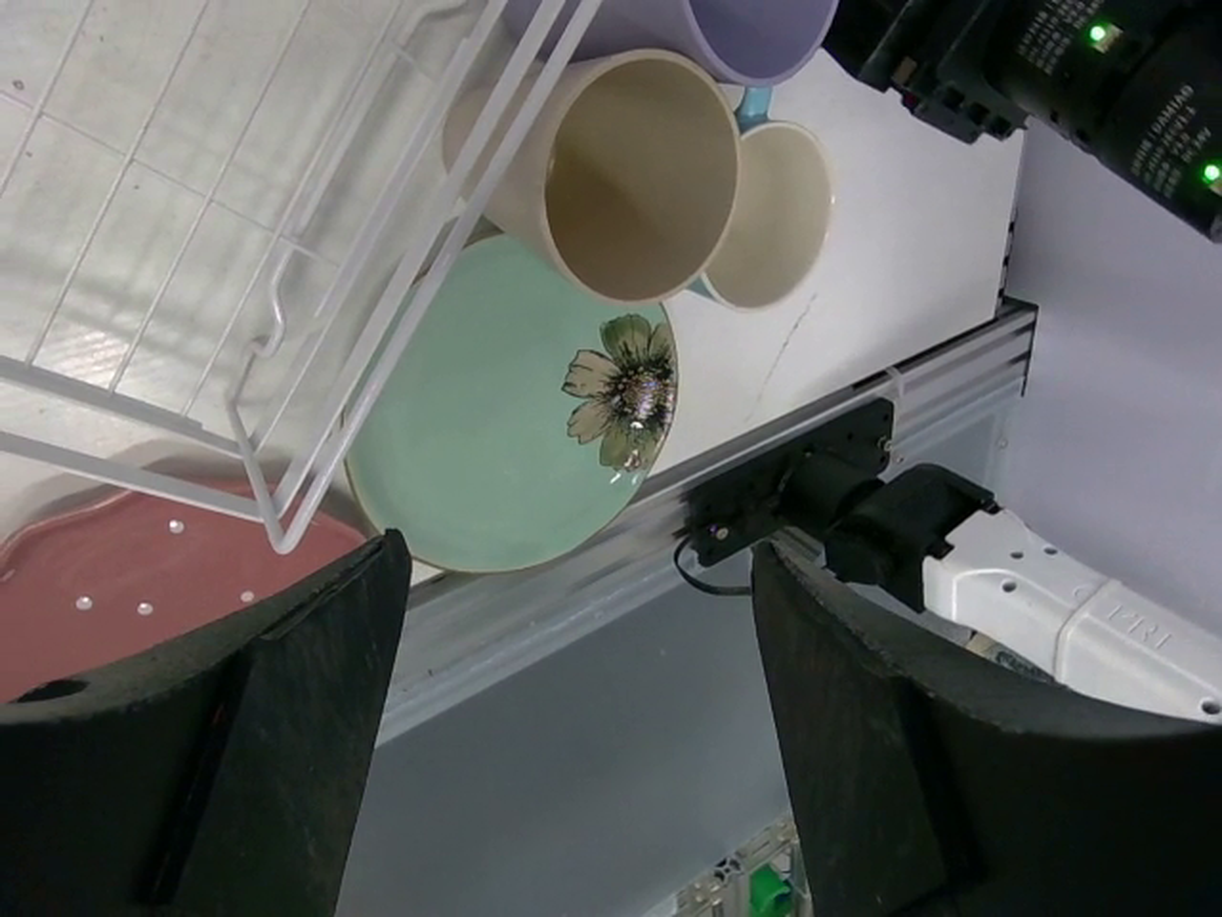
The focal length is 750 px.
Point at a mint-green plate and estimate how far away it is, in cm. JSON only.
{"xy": [516, 430], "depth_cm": 42.6}
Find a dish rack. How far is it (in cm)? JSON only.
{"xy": [235, 218], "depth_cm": 31.4}
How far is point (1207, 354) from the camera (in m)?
0.564
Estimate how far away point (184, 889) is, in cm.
7.5
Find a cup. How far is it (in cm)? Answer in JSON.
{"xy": [617, 186], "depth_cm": 33.2}
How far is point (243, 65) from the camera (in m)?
0.293
